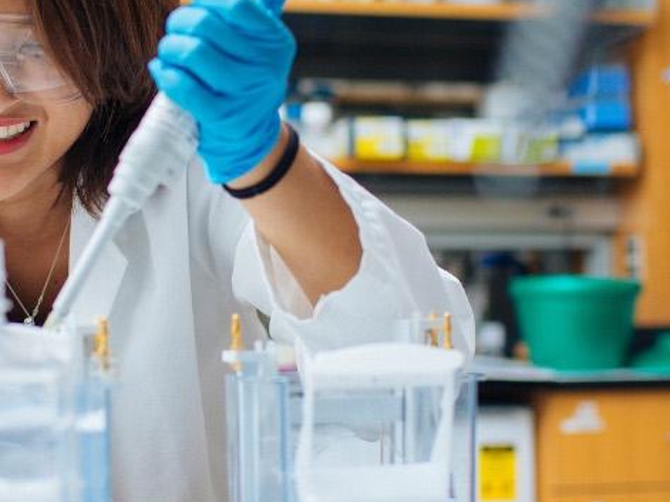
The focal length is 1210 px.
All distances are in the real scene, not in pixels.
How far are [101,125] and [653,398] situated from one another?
1.99 m

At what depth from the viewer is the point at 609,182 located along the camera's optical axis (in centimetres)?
390

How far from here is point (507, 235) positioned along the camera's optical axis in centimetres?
380

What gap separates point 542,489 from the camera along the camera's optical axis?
2.94 meters

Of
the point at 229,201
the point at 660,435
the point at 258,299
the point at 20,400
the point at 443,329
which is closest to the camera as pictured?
the point at 20,400

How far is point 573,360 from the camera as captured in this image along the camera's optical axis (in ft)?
10.4

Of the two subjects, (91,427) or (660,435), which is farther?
(660,435)

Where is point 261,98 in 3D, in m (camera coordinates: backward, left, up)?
(-0.98, 0.06, 0.12)

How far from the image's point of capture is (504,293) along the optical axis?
12.6 feet

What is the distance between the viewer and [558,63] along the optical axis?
3.97 meters

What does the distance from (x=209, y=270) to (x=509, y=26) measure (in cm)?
248

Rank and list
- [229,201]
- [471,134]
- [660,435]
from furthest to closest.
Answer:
[471,134], [660,435], [229,201]

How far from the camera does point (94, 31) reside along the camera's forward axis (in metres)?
1.23

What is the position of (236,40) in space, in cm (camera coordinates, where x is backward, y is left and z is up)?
(-92, 7, 16)

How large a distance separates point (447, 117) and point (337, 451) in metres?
3.20

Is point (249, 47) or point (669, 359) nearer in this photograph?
point (249, 47)

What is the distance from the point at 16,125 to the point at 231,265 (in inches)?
12.5

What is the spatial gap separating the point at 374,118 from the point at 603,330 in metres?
0.91

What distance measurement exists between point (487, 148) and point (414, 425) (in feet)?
9.46

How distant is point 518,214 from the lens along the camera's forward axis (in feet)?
12.4

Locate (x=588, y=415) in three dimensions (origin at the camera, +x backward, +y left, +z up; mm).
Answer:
(-2955, -598, -392)

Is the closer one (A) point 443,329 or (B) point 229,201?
(A) point 443,329

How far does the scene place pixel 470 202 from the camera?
3769mm
